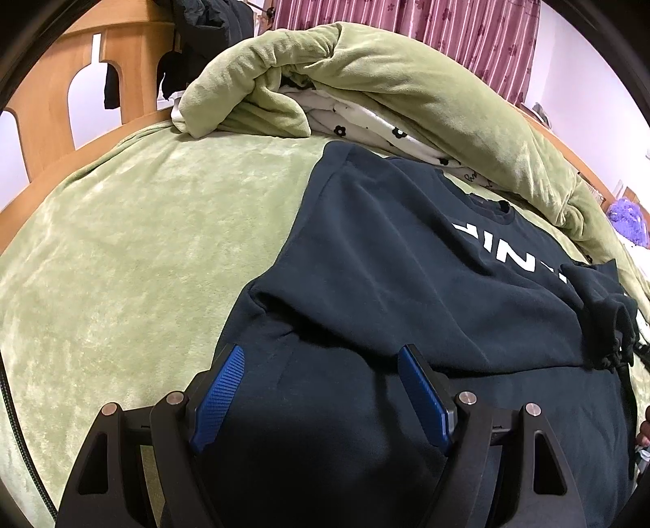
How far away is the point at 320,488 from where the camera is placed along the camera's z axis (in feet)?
0.286

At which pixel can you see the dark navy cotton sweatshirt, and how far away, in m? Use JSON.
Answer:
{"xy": [406, 264], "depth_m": 0.168}

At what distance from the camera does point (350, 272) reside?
15.6cm

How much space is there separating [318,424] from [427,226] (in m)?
0.188

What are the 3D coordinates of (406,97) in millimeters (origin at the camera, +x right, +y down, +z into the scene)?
(140, -308, 312)

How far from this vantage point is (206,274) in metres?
0.166

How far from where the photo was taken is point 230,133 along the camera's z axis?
1.312ft

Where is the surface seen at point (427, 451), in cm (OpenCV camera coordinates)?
(5.6, 8.8, 10.1)

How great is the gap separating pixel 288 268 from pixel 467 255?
16.1 centimetres

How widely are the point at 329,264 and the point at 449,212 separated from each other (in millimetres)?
203

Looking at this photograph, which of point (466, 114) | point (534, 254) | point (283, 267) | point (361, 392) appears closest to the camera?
point (361, 392)

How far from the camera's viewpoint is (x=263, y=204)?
234 mm

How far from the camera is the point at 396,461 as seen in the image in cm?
9.8

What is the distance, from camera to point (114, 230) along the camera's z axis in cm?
18.4

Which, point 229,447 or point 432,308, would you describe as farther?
point 432,308

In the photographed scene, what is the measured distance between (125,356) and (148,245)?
0.106 meters

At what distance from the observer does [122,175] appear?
0.861 ft

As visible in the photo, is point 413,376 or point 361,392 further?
point 361,392
